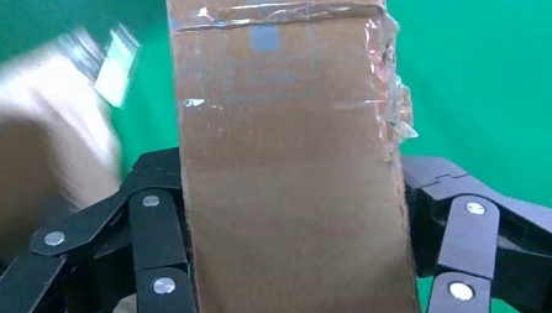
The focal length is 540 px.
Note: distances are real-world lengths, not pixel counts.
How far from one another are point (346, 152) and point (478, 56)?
18.78 inches

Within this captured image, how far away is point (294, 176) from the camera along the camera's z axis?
121mm

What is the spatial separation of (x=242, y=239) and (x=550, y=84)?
0.516 meters

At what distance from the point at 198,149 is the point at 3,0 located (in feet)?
1.694

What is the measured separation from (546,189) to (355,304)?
467 millimetres

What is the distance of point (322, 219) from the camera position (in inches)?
4.79

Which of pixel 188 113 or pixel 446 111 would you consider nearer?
pixel 188 113

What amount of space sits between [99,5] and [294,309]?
1.617 feet

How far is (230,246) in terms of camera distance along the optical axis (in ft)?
0.398

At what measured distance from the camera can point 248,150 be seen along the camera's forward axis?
0.395ft

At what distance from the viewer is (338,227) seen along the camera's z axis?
0.400 ft

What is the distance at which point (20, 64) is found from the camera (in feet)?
1.703

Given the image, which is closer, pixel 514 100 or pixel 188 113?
pixel 188 113

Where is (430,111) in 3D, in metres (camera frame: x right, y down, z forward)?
(0.149, -0.044, 0.534)

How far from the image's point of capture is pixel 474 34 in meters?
0.553

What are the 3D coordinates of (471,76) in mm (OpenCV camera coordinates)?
(192, -81, 543)

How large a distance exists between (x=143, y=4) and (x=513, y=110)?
384mm

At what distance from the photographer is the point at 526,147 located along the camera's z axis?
0.532 m

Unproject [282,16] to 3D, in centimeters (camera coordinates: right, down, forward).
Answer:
(0.1, -3.1, 11.9)

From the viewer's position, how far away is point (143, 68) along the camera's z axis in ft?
1.728
